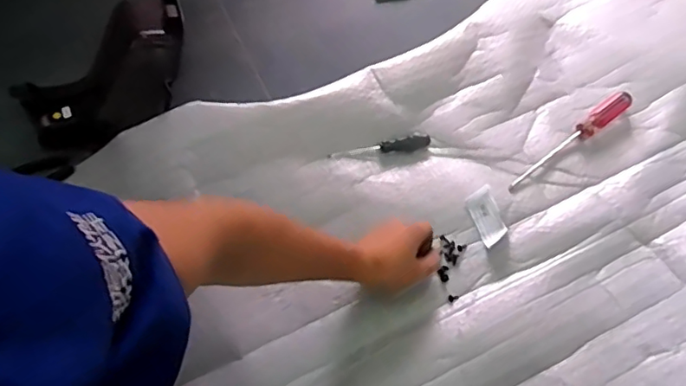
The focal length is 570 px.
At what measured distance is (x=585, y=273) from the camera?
70.9 centimetres

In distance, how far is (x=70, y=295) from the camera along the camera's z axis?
225mm

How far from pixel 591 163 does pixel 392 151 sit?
0.898 ft

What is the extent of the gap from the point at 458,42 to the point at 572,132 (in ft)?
0.69

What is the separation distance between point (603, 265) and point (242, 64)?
1.893 feet

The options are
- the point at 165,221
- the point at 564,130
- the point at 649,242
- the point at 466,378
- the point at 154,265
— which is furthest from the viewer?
the point at 564,130

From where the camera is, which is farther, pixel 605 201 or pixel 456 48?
pixel 456 48

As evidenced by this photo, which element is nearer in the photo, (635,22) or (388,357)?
(388,357)

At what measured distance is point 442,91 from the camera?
81.9 centimetres

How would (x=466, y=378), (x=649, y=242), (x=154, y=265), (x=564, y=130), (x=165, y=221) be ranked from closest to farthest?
(x=154, y=265), (x=165, y=221), (x=466, y=378), (x=649, y=242), (x=564, y=130)

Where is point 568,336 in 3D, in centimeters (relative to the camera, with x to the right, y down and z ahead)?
(26.8, 17.0, 67.2)

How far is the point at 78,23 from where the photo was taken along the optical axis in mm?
938

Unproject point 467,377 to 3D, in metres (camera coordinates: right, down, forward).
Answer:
(0.142, 0.212, 0.648)

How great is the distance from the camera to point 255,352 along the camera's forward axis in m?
0.67

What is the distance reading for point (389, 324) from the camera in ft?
2.27

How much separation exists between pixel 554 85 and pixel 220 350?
0.60 metres

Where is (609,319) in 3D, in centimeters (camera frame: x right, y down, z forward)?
(32.1, 15.3, 68.3)

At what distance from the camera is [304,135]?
76.7 centimetres

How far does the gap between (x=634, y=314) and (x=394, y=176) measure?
33.9 centimetres

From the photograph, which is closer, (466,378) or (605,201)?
(466,378)

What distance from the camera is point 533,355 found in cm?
66.2

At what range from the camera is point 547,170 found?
77.6 cm

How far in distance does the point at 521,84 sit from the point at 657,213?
25.6 cm
